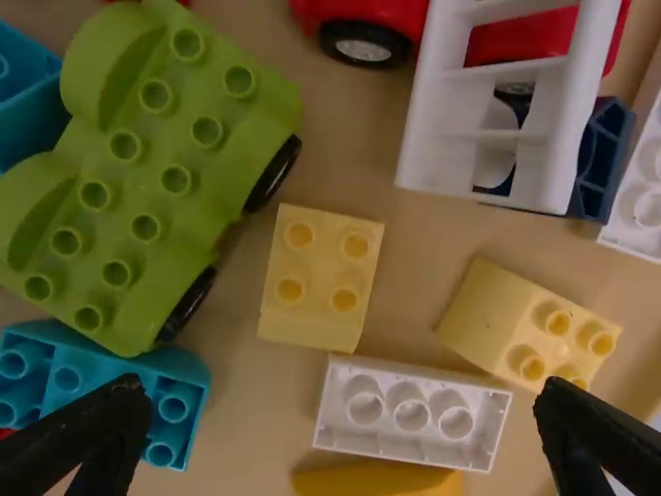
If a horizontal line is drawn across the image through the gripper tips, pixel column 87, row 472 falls below it.
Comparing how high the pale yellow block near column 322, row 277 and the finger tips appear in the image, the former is higher.
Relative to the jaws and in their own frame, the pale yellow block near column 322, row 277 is 0.5 cm to the left, 1.2 cm up and 3.6 cm forward.
